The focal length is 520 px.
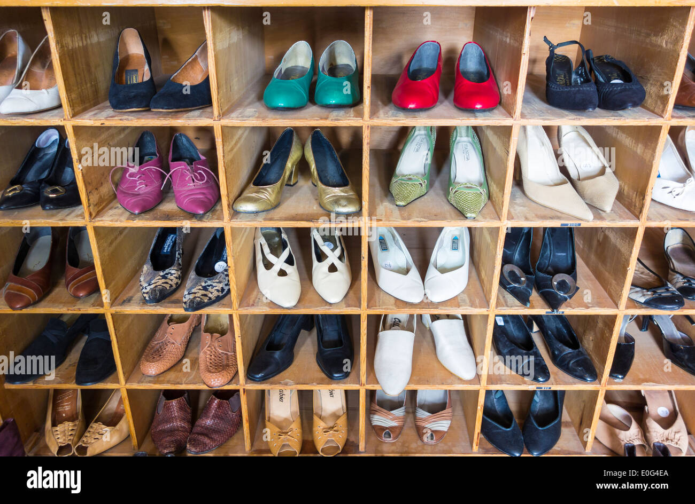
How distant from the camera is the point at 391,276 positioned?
2064 millimetres

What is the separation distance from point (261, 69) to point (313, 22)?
0.96ft

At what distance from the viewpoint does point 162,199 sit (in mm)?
1971

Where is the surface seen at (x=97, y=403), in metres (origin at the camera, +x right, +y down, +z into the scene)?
(-1.22, 0.74, 2.54)

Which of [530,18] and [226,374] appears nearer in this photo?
[530,18]

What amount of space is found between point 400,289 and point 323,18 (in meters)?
1.16

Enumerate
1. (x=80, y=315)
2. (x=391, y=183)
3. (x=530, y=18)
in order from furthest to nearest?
(x=80, y=315)
(x=391, y=183)
(x=530, y=18)

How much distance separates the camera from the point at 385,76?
7.18 feet

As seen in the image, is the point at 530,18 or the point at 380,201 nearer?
the point at 530,18

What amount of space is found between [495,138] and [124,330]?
1634 mm

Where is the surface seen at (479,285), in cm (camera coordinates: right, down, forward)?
(54, 14, 213)

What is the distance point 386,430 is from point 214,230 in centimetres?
120

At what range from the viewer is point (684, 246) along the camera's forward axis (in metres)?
2.25

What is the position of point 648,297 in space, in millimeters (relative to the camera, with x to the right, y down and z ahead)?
(1146, 174, 1981)

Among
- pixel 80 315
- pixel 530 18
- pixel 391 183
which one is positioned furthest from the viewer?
pixel 80 315

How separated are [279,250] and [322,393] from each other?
26.9 inches

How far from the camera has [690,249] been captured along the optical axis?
2242mm

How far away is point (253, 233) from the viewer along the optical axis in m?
2.26

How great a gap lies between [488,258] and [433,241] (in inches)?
19.7

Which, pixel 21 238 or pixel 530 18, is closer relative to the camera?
pixel 530 18

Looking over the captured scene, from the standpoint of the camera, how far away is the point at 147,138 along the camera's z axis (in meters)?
2.15

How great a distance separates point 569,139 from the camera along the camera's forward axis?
2143 millimetres

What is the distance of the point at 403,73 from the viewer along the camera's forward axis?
6.08 ft
